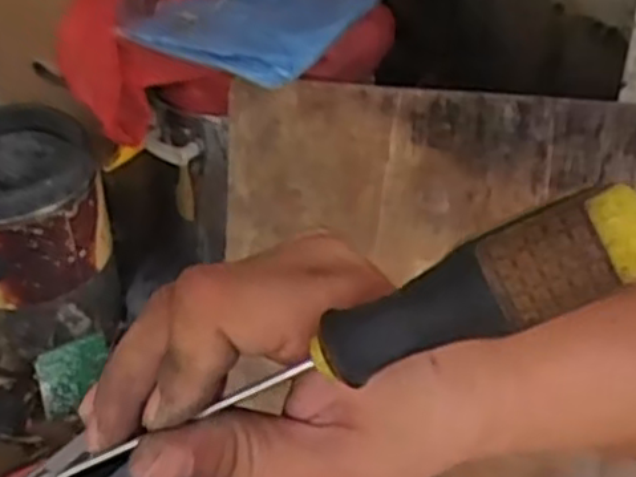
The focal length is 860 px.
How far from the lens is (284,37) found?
1.100 m

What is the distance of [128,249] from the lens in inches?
61.02

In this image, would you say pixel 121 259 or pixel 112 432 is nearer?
pixel 112 432

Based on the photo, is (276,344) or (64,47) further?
(64,47)

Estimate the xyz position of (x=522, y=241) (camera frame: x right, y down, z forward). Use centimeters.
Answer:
(4.6, 0.1, 19.4)

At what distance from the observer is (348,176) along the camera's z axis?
1047 mm

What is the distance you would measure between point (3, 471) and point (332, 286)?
108.7cm

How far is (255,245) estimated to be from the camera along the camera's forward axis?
113.2 cm

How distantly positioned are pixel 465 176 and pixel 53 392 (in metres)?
0.682

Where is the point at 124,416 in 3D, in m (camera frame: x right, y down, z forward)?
(-0.054, 0.050, 0.239)

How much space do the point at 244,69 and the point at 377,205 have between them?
9.23 inches

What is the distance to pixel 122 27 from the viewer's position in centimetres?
108.4

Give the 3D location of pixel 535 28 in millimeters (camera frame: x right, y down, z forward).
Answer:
(304, -293, 1201)

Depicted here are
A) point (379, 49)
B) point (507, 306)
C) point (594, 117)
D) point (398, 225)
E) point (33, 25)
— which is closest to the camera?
point (507, 306)

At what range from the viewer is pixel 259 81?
3.474 ft

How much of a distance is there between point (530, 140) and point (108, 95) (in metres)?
0.554

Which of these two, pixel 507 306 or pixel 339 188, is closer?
pixel 507 306

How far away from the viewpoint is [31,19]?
1433 millimetres

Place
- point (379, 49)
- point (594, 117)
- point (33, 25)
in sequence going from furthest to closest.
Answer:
point (33, 25) → point (379, 49) → point (594, 117)

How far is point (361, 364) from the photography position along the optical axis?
0.209 metres

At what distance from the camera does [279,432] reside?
0.786 feet

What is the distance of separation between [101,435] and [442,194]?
2.734 feet

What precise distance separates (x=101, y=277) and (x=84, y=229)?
0.125 metres
